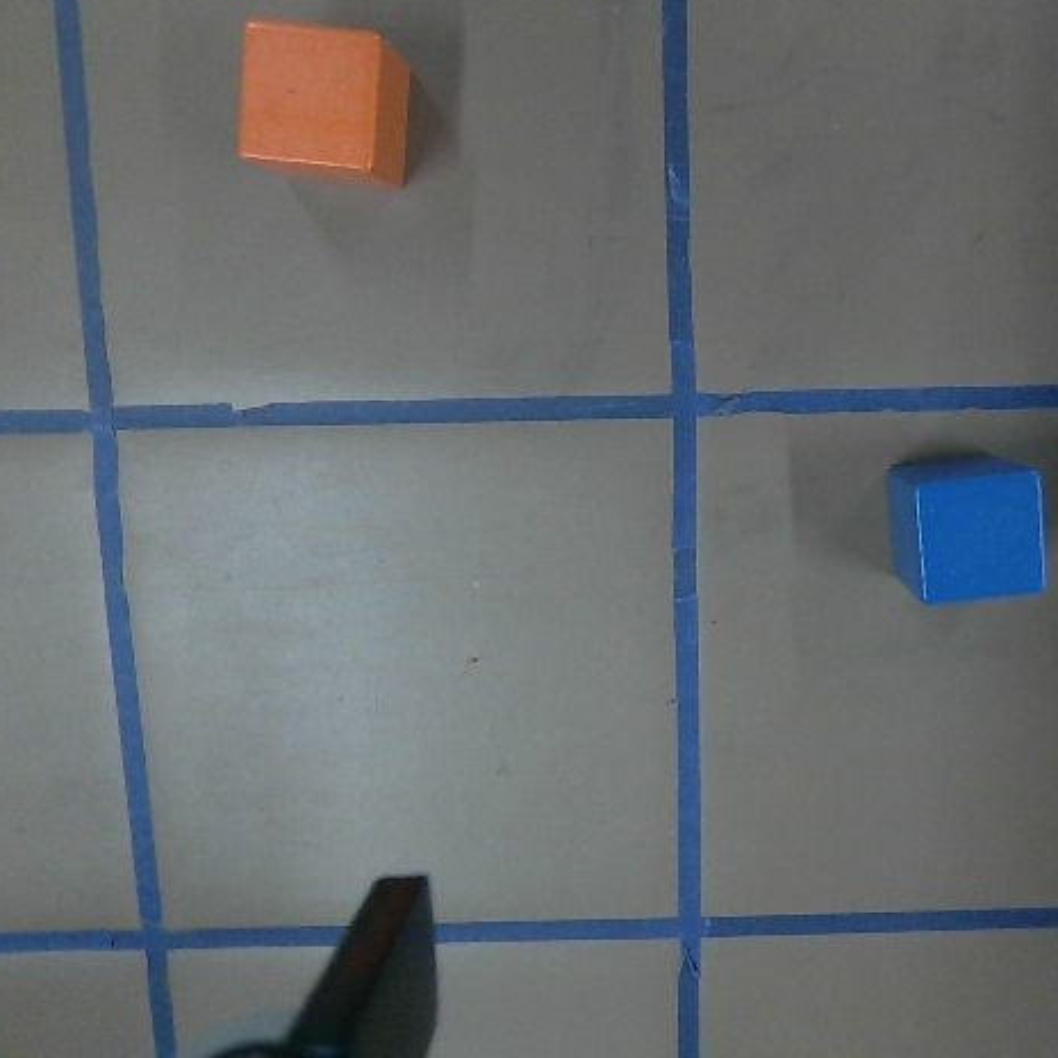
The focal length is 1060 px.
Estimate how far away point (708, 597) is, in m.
0.459
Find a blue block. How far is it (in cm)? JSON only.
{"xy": [965, 513], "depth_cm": 40.3}
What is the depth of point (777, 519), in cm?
45.4
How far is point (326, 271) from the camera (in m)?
0.435
